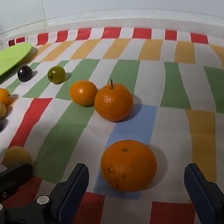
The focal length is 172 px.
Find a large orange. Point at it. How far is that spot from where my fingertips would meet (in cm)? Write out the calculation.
Where the fingertips would meet: pixel (137, 166), depth: about 12.9 cm
Large orange: pixel (129, 165), depth: about 11.1 cm
Ahead = object depth - fingertip depth = 11.1 - 12.9 = -1.8 cm
Right of the fingertips: about -0.6 cm
Down from the fingertips: about -0.6 cm
Total distance = sqrt(ahead^2 + right^2 + down^2) = sqrt((-1.8)^2 + (-0.6)^2 + (-0.6)^2) = 2.0 cm
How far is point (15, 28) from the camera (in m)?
0.390
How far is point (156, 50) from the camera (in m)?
0.307
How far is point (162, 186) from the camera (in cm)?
13.1
